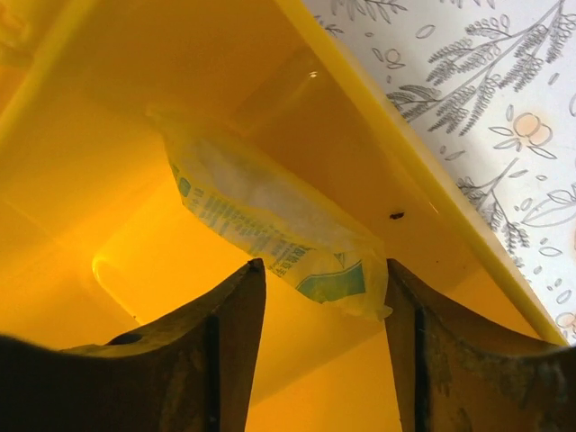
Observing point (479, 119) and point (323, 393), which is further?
point (323, 393)

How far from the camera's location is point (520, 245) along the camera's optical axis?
18.4 cm

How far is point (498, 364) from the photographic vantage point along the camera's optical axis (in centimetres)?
4.9

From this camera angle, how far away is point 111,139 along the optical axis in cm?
18.7

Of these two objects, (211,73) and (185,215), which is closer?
(211,73)

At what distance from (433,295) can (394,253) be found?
10.0 centimetres

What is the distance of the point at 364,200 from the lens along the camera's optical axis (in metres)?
0.19

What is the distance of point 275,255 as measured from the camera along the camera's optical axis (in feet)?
0.44

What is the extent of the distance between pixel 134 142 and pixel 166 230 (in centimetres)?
5.5

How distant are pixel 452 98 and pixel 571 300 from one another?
122 millimetres

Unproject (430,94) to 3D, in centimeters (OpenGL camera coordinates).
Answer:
(6.5, 5.5, -17.2)

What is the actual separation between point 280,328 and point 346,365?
44 mm

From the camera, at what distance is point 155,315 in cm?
25.2

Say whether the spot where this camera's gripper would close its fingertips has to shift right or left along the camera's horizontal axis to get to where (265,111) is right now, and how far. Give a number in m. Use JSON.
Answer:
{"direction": "left", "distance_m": 0.024}

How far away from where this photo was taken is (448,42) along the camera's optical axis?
0.16 m

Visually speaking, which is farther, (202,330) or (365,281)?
(365,281)

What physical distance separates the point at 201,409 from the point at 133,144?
15.0 centimetres

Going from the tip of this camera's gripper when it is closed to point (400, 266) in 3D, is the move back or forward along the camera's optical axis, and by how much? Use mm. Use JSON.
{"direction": "back", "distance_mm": 19}

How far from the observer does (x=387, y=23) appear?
167mm

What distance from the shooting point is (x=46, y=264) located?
0.746ft

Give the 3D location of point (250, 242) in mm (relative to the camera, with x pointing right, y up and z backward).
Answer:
(-13, -9, -138)

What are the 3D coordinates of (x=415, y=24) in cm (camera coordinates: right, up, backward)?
(5.5, 8.3, -16.4)

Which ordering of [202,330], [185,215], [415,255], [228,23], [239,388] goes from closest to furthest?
1. [202,330]
2. [239,388]
3. [228,23]
4. [415,255]
5. [185,215]

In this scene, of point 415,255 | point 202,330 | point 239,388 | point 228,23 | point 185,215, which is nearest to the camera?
point 202,330

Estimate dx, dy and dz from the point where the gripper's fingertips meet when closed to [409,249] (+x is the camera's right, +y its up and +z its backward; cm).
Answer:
(4.9, 0.2, -4.8)

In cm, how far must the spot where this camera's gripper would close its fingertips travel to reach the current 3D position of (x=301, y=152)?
6.9

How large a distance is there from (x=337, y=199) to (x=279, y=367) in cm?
11.5
